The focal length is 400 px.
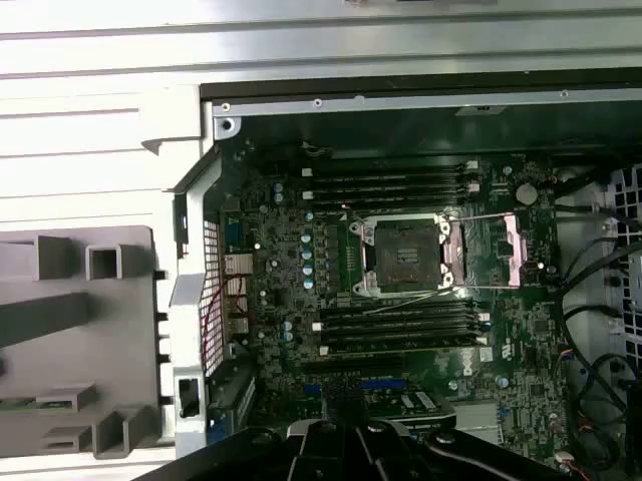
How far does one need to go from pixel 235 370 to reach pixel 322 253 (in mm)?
124

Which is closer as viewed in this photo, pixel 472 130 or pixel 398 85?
pixel 398 85

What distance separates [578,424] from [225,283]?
1.126 feet

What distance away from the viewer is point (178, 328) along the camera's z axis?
0.209 metres

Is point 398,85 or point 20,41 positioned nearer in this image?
point 398,85

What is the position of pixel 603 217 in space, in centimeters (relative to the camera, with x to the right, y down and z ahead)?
(27.7, -2.6, 38.3)

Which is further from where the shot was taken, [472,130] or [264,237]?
[264,237]

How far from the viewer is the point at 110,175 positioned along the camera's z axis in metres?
0.380

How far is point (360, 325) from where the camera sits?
0.359 m

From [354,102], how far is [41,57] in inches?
13.74

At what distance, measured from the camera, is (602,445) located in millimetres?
356

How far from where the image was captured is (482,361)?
14.30 inches

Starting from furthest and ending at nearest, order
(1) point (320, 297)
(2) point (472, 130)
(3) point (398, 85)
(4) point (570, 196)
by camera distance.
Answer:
(4) point (570, 196)
(1) point (320, 297)
(2) point (472, 130)
(3) point (398, 85)

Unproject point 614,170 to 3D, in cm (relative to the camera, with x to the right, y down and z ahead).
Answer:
(28.2, -7.0, 37.6)

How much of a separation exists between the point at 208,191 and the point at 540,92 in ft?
0.636

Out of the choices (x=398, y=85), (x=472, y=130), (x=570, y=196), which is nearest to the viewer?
(x=398, y=85)

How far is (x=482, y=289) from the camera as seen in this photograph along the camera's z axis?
36.5 centimetres

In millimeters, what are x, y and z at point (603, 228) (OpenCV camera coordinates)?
(276, -15, 382)

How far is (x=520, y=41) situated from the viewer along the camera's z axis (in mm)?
391

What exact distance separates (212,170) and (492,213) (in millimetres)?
262

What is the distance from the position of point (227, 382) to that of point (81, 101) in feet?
0.993

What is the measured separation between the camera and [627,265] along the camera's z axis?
355mm

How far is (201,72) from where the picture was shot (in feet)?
1.261
